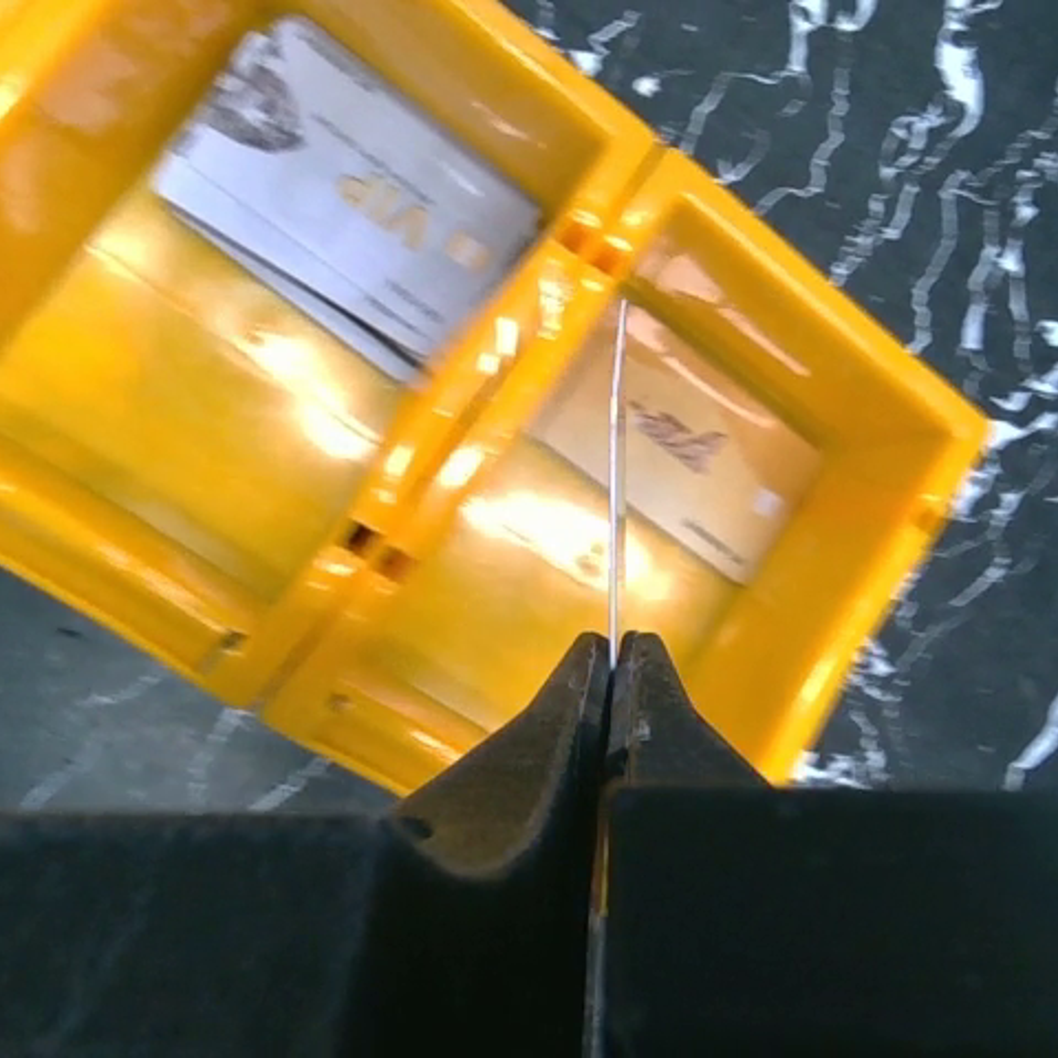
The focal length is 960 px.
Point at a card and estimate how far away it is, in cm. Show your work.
Location: (314, 175)
Edges: (273, 286), (413, 110)
Size in pixels = sqrt((413 - 273)^2 + (286 - 110)^2) = 225 px
Real size ≈ 6.5 cm
Distance from the camera = focal length * real size / size in pixels = 960 * 6.5 / 225 = 27.7 cm
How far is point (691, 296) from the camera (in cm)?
28.1
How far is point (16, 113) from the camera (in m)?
0.197
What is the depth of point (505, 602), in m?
0.302
